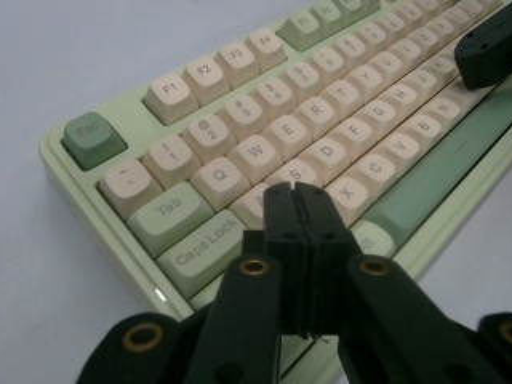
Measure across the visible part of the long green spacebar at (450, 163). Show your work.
True size ≈ 1.8 cm
Edges: (433, 147), (463, 176)
Size in pixels = √((463 − 433)² + (176 − 147)²) = 42 px
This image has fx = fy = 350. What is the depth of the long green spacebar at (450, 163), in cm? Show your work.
Distance from the camera = focal length × true size ÷ size in pixels = 350 × 1.8 ÷ 42 = 15.0 cm
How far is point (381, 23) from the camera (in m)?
0.197
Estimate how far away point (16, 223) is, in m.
0.151
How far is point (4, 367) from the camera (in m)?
0.121
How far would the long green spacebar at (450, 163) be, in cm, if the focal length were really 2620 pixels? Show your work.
Distance from the camera = focal length × true size ÷ size in pixels = 2620 × 1.8 ÷ 42 = 112.3 cm
